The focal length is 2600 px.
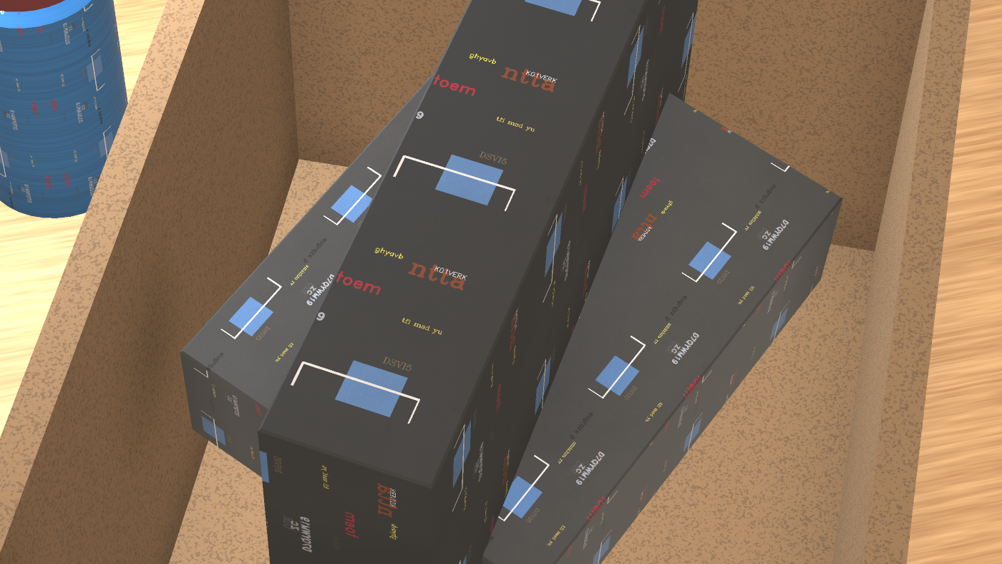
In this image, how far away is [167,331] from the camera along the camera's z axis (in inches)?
39.96

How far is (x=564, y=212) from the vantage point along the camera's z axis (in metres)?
0.863

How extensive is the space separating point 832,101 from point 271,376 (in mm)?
308

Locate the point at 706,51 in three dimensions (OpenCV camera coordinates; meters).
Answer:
(0.088, -0.099, 1.117)

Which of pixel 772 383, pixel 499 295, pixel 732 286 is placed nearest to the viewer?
pixel 499 295

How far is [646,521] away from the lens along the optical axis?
3.621 ft

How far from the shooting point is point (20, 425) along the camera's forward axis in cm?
86.5

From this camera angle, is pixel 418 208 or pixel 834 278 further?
pixel 834 278

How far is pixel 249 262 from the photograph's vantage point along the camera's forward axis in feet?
3.775

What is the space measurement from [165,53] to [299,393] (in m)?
0.218

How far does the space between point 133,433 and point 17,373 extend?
0.179 meters

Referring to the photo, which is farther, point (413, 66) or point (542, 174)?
point (413, 66)

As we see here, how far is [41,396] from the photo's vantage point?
873 millimetres

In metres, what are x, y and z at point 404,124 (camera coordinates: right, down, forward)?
(-0.037, -0.061, 1.007)

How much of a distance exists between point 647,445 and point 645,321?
2.01 inches

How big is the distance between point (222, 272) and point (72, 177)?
0.390 ft

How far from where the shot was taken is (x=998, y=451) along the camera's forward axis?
1133 mm

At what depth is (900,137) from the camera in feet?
3.660

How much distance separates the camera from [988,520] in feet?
3.644

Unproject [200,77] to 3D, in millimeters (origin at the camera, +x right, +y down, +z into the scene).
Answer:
(-116, -79, 1001)

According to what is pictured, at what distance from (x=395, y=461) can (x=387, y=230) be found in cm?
8.6

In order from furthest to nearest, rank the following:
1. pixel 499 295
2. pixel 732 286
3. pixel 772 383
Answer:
pixel 772 383
pixel 732 286
pixel 499 295
